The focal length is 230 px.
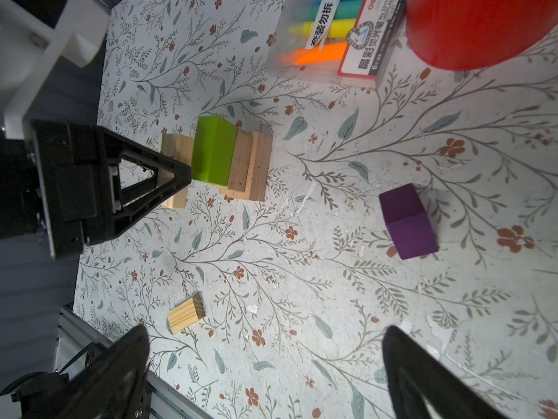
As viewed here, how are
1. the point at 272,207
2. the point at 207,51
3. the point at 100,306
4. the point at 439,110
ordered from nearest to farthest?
the point at 439,110
the point at 272,207
the point at 207,51
the point at 100,306

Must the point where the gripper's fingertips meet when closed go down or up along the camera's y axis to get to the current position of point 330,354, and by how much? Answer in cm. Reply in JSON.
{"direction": "down", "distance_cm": 8.6}

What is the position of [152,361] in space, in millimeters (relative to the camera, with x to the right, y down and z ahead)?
(-206, 230, 373)

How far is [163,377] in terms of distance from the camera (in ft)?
1.173

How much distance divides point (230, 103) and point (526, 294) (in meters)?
0.351

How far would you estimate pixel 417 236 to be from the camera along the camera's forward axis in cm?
19.5

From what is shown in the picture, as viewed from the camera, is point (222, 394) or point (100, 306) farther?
point (100, 306)

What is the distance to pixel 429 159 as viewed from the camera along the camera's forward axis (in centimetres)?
20.9

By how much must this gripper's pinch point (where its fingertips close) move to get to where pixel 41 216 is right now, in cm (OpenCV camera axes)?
(-12.5, -4.5, 2.7)

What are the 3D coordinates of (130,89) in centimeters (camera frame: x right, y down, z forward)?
(-31.8, -23.9, 47.8)

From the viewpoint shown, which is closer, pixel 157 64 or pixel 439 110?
pixel 439 110

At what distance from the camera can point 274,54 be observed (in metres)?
0.277

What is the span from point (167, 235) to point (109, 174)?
0.264 m

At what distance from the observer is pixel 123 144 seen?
146 mm

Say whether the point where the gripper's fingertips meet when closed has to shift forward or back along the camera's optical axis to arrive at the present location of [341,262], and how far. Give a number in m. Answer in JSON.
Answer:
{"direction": "forward", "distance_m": 0.144}

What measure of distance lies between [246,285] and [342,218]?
0.143 m

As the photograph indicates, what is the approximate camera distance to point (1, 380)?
493mm

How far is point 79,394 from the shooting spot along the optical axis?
60 mm

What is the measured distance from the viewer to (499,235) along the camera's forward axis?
18.4 centimetres

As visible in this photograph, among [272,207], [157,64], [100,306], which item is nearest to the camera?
[272,207]

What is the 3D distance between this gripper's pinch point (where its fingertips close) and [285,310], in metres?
0.180

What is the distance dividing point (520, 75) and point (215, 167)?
0.831ft

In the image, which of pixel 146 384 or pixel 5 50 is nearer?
pixel 5 50

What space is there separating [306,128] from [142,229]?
0.338 m

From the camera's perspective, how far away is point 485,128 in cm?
19.2

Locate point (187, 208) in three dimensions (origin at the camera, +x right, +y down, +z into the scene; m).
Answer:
(-0.144, -0.001, 0.359)

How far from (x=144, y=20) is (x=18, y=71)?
493 mm
